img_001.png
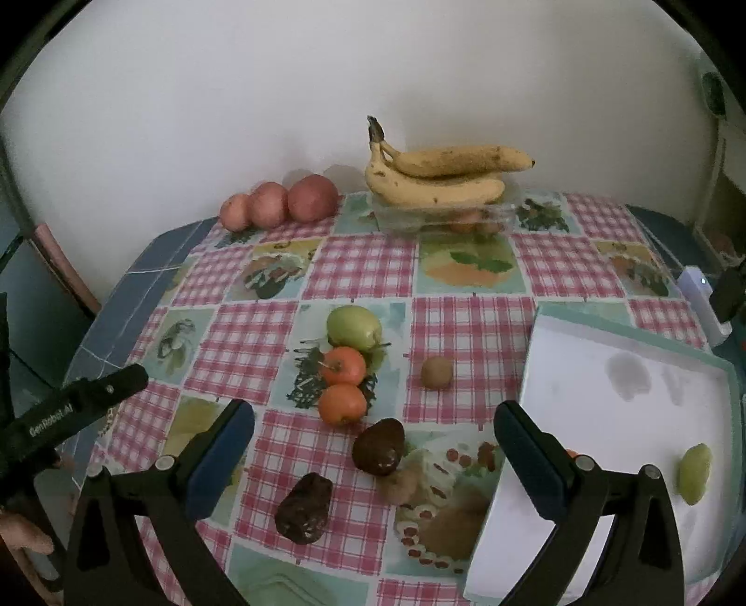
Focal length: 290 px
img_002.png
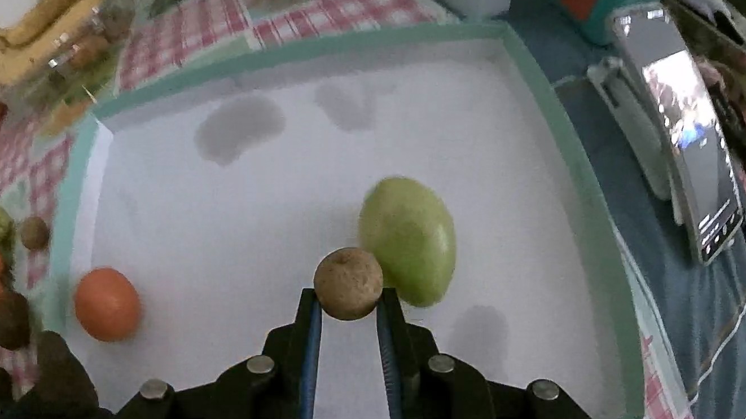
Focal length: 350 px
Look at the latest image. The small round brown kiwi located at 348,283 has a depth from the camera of 108 millimeters.
